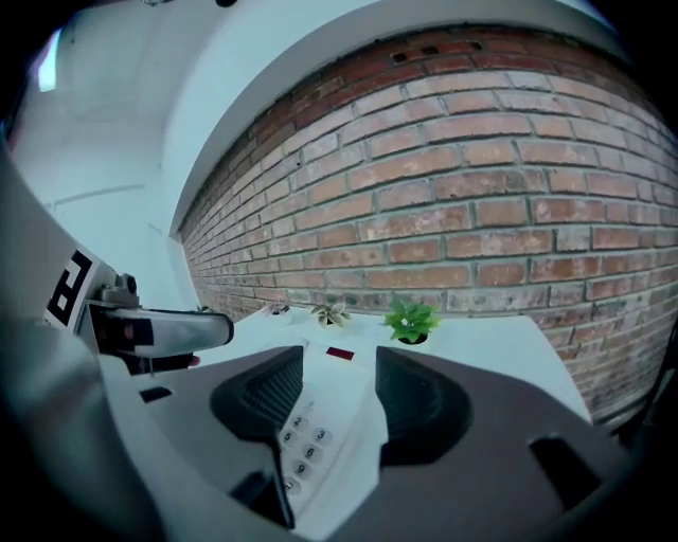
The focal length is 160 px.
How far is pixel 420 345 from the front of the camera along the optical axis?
0.204m

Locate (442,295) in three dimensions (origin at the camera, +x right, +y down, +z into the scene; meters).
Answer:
(0.216, 0.058, 0.299)

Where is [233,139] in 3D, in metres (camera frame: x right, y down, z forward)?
(-0.404, -0.496, 0.449)

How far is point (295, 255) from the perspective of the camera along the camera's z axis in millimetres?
477

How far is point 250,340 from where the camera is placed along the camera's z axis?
35.8 centimetres

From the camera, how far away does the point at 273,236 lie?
50.5 centimetres

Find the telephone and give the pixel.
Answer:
[318, 434]

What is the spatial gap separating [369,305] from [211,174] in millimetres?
1013

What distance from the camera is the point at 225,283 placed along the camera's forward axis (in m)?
0.841

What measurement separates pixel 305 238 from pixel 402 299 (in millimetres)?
296

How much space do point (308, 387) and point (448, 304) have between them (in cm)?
30.7

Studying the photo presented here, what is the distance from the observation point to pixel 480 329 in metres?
0.236

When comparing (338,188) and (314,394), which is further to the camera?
(338,188)

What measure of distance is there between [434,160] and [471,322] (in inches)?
12.92

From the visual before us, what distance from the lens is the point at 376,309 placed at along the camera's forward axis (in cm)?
38.5

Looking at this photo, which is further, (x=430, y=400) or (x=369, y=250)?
(x=369, y=250)

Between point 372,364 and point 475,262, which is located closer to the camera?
point 372,364

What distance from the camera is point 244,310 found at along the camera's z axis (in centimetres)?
78.8
